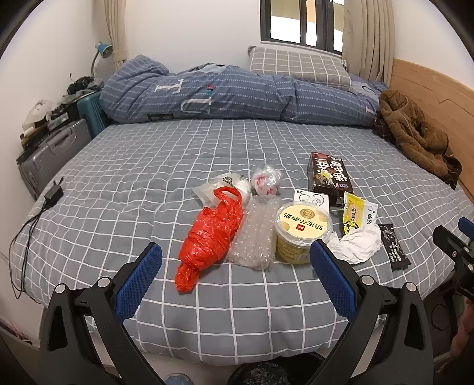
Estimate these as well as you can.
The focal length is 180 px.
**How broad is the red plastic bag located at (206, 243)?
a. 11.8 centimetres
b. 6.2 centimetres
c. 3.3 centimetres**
b

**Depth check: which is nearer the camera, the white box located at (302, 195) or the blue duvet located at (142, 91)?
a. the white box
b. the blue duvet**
a

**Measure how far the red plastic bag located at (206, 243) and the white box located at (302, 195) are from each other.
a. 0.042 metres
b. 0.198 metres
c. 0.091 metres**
b

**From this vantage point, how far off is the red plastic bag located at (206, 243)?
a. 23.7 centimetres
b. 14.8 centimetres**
a

